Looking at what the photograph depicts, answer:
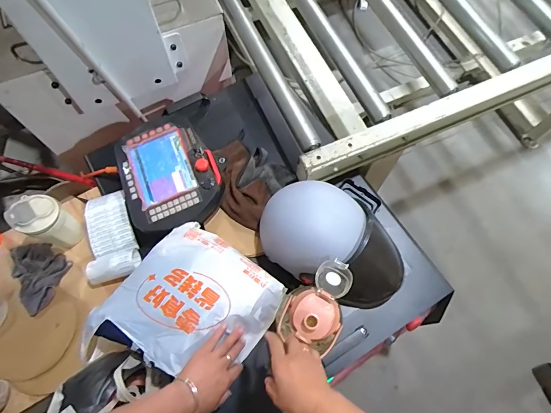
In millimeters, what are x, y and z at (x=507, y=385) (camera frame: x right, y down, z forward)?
(824, 636, 1261)

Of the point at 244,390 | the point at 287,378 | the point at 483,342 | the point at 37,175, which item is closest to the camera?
the point at 287,378

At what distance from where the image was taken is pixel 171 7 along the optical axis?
95.0 centimetres

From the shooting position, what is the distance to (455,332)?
4.343 ft

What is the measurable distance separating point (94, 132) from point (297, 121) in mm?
694

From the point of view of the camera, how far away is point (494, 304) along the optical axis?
133.1cm

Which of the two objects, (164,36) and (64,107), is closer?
(164,36)

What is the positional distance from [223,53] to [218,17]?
0.133 m

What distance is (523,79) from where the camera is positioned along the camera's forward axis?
89.4 cm

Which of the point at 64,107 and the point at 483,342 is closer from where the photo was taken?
the point at 64,107

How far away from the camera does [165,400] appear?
1.638 feet

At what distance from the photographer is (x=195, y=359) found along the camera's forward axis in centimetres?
57.5

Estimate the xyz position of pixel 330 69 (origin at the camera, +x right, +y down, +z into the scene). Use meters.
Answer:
(0.176, -0.440, 1.145)

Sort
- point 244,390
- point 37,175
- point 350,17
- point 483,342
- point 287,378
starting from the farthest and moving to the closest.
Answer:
1. point 350,17
2. point 37,175
3. point 483,342
4. point 244,390
5. point 287,378

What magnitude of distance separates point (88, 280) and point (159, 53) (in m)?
0.602

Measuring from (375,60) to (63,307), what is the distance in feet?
5.657

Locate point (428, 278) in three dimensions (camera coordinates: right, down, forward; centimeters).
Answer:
(34.2, 16.2, 79.6)

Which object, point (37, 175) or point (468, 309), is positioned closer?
point (468, 309)

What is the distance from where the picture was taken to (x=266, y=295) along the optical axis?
0.679 meters

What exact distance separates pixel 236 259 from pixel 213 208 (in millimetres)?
162

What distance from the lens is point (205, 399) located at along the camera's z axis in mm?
538

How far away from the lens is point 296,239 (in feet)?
2.464

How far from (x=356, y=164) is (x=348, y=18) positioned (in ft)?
4.776
